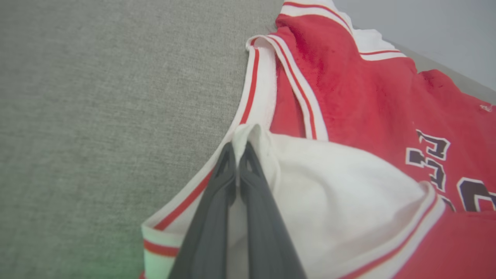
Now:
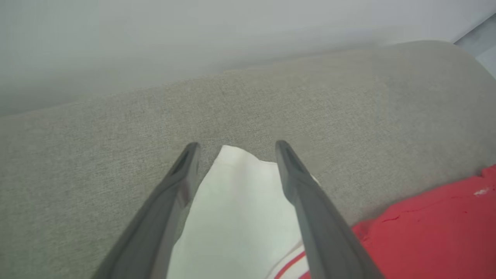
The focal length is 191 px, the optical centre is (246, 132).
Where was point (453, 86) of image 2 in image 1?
out of view
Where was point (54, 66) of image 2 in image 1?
out of view
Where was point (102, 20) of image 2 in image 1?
out of view
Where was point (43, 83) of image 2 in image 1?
out of view
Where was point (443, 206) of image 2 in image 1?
out of view
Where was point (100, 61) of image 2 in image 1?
out of view
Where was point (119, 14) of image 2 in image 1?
out of view
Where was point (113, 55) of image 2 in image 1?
out of view
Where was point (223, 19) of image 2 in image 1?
out of view
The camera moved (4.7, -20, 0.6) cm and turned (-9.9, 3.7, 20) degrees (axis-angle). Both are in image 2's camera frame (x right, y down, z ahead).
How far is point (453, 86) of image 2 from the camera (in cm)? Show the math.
Match in image 1: out of view, so can't triangulate
Estimated depth ≈ 33.7 cm
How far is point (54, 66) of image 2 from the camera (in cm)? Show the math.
Match in image 1: out of view, so can't triangulate
Estimated depth ≈ 30.0 cm
